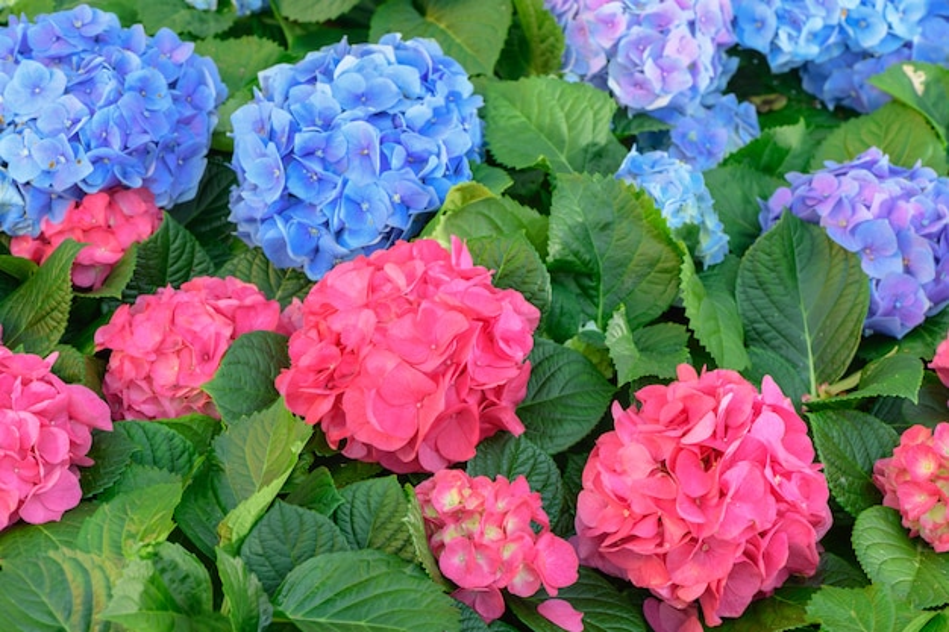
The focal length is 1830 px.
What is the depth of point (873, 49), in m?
1.366
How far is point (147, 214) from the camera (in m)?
1.182
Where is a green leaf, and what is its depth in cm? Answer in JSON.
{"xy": [804, 299], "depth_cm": 112.6}
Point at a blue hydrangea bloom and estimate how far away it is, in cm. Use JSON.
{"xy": [352, 149], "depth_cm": 112.9}
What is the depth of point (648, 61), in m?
1.278
